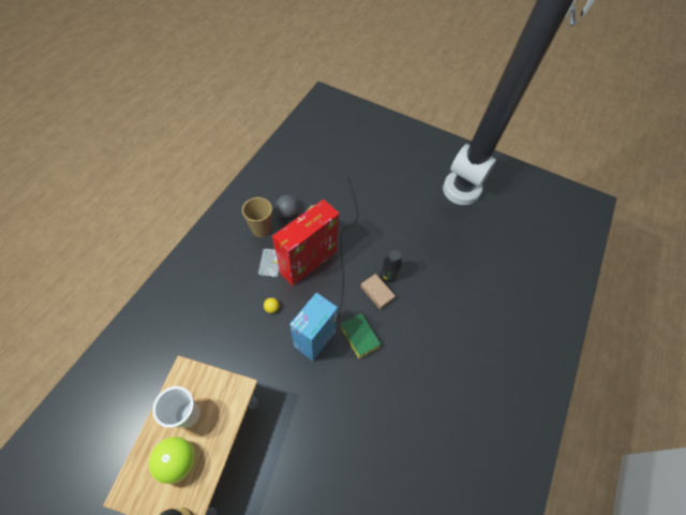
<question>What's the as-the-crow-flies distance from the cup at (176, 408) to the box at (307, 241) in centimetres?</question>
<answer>In the real scene, the cup at (176, 408) and the box at (307, 241) are separated by 46.5 centimetres, point to point.</answer>
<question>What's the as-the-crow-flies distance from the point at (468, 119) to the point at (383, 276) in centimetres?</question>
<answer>In the real scene, the point at (468, 119) and the point at (383, 276) are separated by 192.3 centimetres, point to point.</answer>
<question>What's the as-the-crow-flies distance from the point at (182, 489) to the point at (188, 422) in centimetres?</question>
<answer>In the real scene, the point at (182, 489) and the point at (188, 422) are separated by 12.7 centimetres, point to point.</answer>
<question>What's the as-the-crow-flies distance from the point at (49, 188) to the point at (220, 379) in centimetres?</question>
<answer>In the real scene, the point at (49, 188) and the point at (220, 379) are separated by 202.4 centimetres, point to point.</answer>
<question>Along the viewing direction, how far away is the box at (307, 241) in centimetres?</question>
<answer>Measured from the camera, the box at (307, 241) is 102.9 centimetres away.</answer>
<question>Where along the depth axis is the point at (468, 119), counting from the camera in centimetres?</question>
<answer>Looking through the camera, the point at (468, 119) is about 268.2 centimetres away.</answer>
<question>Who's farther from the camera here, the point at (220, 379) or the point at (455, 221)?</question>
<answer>Of the point at (220, 379) and the point at (455, 221), the one with the larger depth is the point at (455, 221).</answer>
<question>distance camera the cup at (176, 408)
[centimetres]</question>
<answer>The cup at (176, 408) lies at roughly 84.0 centimetres from the camera.</answer>
